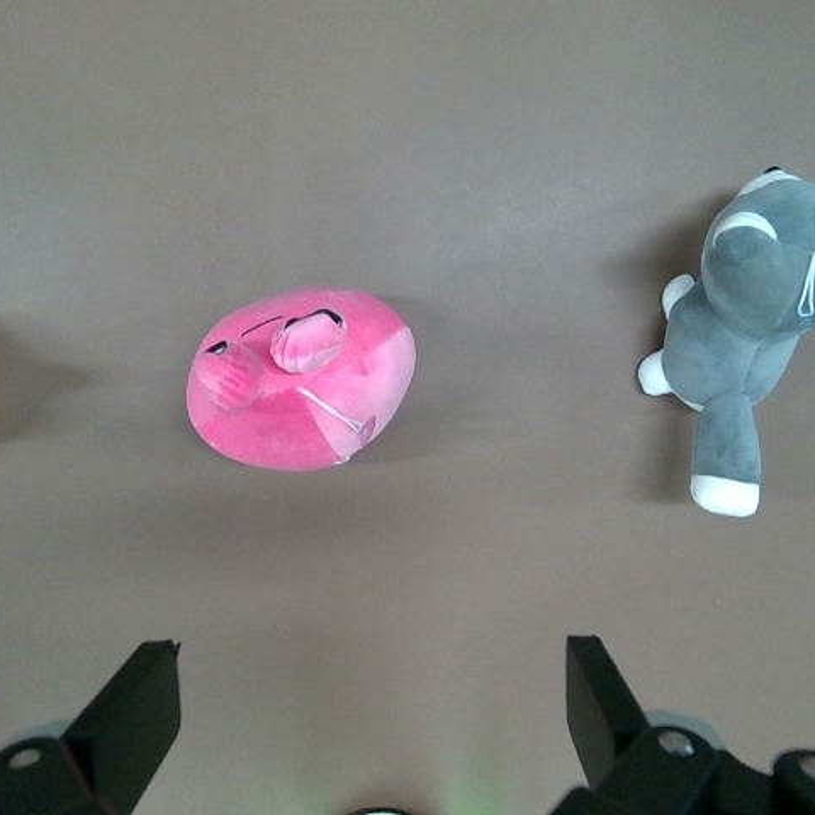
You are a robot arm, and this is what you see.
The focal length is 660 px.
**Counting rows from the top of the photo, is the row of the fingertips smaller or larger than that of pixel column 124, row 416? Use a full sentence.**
The row number is larger for the fingertips.

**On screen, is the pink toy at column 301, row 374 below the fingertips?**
No.

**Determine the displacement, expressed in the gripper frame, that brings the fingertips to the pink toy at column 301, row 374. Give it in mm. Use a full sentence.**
My fingers reach the pink toy at column 301, row 374 once I move 67 millimetres left, 50 millimetres up and 308 millimetres forward.

